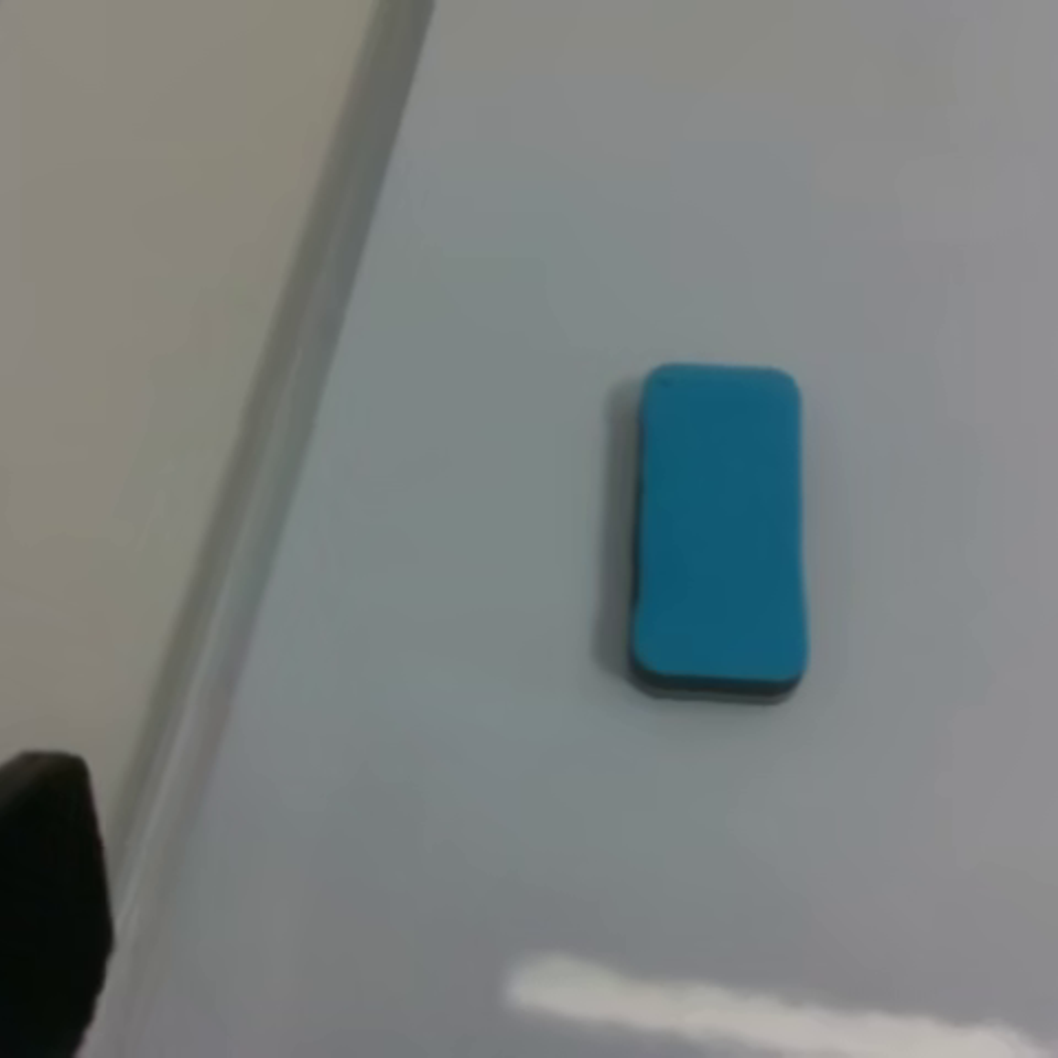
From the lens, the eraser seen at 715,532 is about 41 cm away.
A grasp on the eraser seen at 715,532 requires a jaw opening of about 5 cm.
